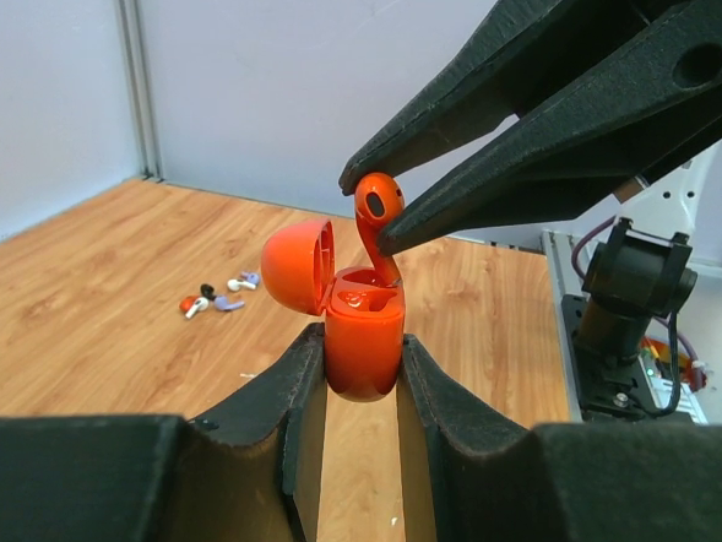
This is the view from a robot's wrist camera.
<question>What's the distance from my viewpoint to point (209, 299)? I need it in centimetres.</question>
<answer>That's 54.8 cm.</answer>
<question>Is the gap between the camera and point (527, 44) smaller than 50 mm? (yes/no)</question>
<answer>No</answer>
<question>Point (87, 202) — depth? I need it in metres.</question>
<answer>About 0.745 m.</answer>
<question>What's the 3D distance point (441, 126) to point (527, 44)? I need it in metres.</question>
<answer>Straight line: 0.028 m.</answer>
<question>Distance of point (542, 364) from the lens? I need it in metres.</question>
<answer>0.500 m from the camera.</answer>
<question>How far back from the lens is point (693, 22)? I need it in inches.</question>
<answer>Roughly 3.9 in from the viewpoint.</answer>
